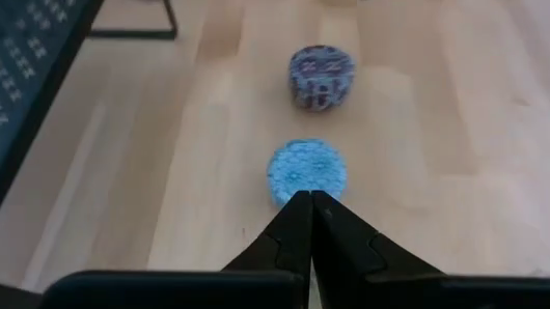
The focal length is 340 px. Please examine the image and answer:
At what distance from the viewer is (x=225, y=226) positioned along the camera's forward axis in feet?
0.92

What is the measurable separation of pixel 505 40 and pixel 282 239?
43.9 centimetres

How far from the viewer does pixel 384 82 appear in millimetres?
356

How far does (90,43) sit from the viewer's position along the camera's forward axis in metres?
0.39

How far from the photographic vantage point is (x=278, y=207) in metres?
0.29

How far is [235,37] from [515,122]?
1.023 feet

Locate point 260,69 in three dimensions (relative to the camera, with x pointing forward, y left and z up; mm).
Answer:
(368, 15, 93)

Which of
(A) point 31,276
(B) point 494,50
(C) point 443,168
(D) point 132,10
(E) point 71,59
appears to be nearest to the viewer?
(E) point 71,59

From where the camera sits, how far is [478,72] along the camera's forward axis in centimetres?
36.1

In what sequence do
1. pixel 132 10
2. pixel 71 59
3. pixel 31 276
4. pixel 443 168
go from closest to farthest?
pixel 71 59 < pixel 31 276 < pixel 443 168 < pixel 132 10

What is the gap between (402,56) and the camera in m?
0.38

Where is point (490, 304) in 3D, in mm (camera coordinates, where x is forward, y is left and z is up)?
(35, -23, -16)

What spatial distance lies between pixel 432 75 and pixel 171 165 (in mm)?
287

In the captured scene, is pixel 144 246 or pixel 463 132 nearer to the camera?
pixel 144 246

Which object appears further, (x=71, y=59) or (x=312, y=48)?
(x=312, y=48)

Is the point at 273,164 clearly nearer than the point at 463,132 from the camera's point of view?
Yes

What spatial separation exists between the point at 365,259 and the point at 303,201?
0.03 m

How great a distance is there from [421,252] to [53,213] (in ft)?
1.02

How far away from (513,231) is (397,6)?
0.29 metres

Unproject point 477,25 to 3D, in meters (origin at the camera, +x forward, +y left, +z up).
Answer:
(0.398, -0.246, 0.156)

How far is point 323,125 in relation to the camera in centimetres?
33.0

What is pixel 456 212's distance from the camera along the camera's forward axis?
0.931 feet

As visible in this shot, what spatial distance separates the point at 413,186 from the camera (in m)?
0.30
